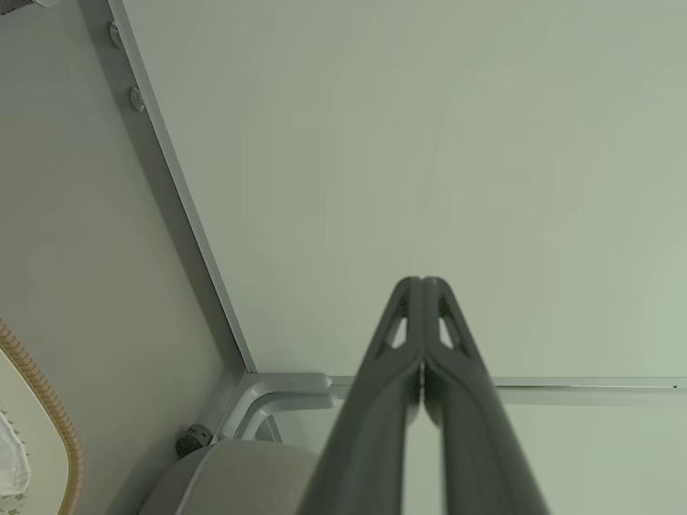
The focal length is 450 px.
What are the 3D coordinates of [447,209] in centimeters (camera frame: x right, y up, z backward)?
(16.5, 7.6, -68.7)

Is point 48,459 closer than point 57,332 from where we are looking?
Yes

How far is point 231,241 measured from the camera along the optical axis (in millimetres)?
799

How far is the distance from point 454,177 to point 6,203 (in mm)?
564

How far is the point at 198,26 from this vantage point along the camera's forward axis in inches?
24.28

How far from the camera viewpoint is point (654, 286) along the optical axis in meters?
0.676

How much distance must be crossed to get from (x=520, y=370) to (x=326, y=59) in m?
0.659

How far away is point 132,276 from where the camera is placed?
0.751m

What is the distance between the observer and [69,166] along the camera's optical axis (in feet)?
2.107

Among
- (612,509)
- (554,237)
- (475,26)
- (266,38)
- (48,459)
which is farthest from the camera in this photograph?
(612,509)

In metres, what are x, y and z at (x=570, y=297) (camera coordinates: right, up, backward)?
(0.395, -0.070, -0.728)

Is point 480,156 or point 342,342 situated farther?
point 342,342

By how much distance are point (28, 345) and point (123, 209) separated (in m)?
0.243

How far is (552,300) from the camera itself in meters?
0.738

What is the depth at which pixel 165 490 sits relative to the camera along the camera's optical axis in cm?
70.8

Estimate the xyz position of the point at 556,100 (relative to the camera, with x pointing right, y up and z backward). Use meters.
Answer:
(0.284, 0.212, -0.563)

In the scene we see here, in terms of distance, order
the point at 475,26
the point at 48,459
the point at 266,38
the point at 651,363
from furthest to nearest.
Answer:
the point at 651,363 → the point at 266,38 → the point at 475,26 → the point at 48,459

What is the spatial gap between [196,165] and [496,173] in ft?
1.513

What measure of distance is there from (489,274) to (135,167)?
1.990 ft

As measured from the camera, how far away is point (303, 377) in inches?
37.68

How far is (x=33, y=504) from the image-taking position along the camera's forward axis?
0.440 metres

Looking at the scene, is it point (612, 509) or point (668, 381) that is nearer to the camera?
point (668, 381)

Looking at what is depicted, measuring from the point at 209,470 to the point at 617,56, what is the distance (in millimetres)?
821
